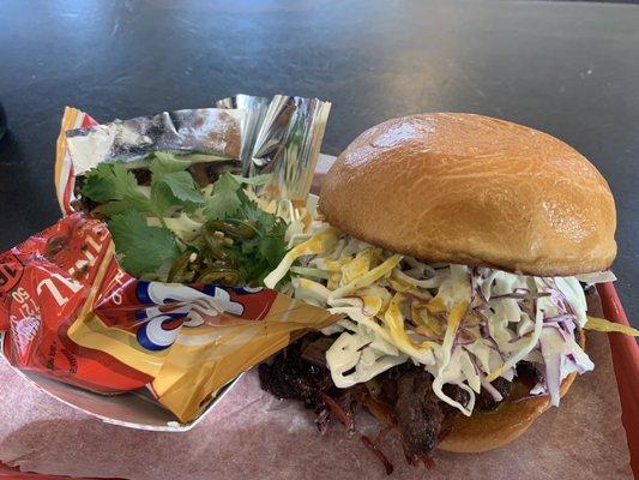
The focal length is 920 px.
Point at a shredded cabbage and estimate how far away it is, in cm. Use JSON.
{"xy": [438, 315], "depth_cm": 33.3}
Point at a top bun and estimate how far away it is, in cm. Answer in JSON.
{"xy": [472, 195], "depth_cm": 31.2}
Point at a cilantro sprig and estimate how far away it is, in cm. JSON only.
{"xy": [178, 205], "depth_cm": 37.0}
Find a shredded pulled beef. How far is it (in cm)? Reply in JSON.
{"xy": [384, 401], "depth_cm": 34.1}
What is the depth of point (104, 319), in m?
0.337
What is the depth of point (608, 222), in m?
0.325
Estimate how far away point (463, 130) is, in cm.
34.0
